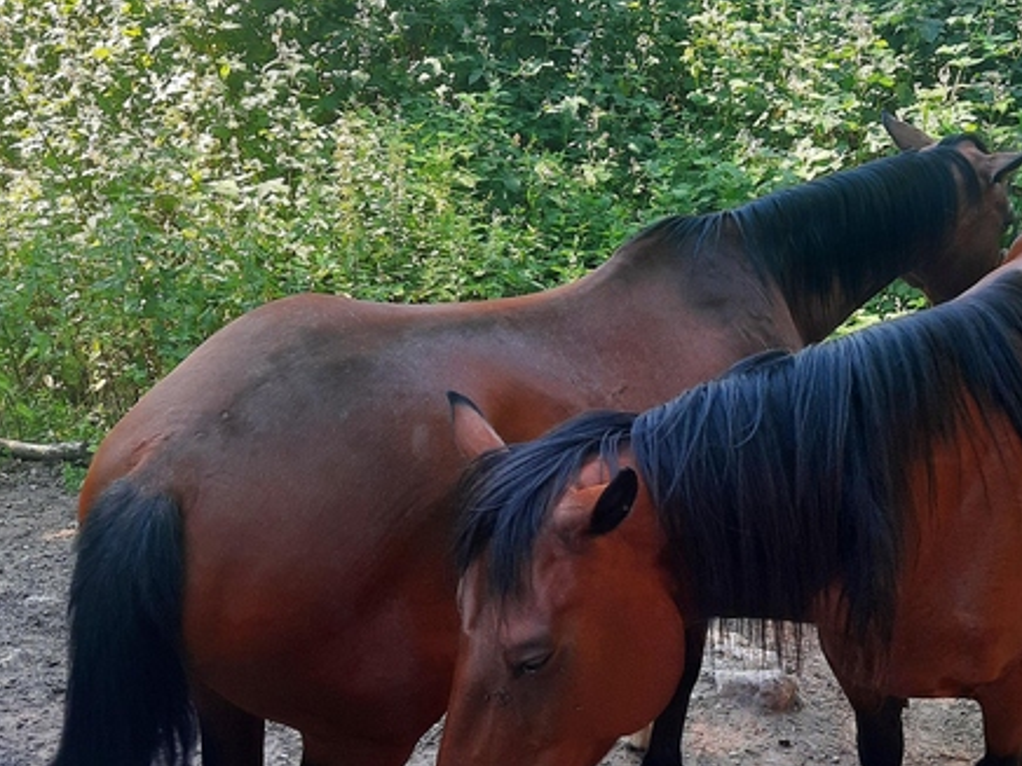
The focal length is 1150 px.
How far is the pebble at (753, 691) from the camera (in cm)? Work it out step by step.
Endpoints: (718, 691), (800, 691)
Real size ≈ 27.1 cm
Apparent size = 800 − 718 = 82 px
Depth = focal length × real size ÷ apparent size = 1150 × 27.1 ÷ 82 = 380.1 cm
